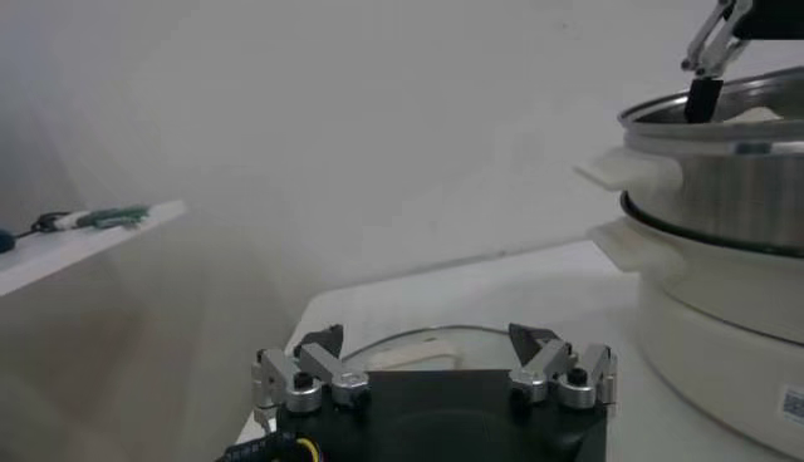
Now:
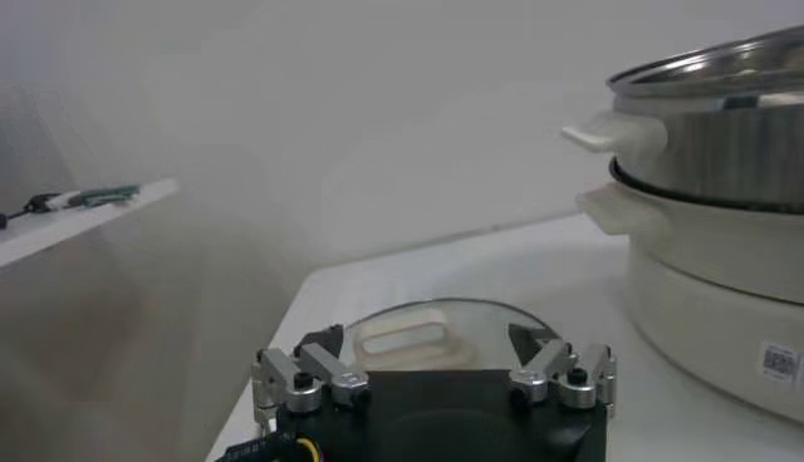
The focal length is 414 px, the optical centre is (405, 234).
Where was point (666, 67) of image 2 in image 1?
[677, 101]
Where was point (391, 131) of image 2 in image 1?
[398, 155]
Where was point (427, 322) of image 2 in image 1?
[437, 353]
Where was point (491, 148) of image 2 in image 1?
[498, 174]
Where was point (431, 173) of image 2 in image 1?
[438, 197]
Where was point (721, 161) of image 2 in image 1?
[735, 203]
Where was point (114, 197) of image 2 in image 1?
[124, 220]
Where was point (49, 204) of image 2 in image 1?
[57, 223]
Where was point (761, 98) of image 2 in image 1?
[774, 145]
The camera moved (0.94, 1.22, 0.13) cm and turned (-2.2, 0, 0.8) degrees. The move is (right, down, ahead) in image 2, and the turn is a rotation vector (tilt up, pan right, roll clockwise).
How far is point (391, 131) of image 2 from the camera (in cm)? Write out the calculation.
In image 1: (398, 155)
Lens distortion: small
Corrected for the turn = (398, 155) rotated by (2.2, 0, -0.8) degrees = (397, 139)
Disparity in y = 139 − 131 = 8 px, too small to triangulate
Depth ≈ 62.6 cm
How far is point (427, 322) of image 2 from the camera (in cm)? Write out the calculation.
In image 1: (437, 353)
Lens distortion: small
Corrected for the turn = (437, 353) rotated by (2.2, 0, -0.8) degrees = (438, 336)
Disparity in y = 336 − 322 = 14 px
Pixels from centre = 336 − 234 = 102 px
Depth = (focal length × move down − pixels from centre × move ahead) ÷ disparity = (414 × 1.22 − 102 × 0.13) ÷ 14 = (505.08 − 13.26) ÷ 14 = 491.82 ÷ 14 = 35.1 cm
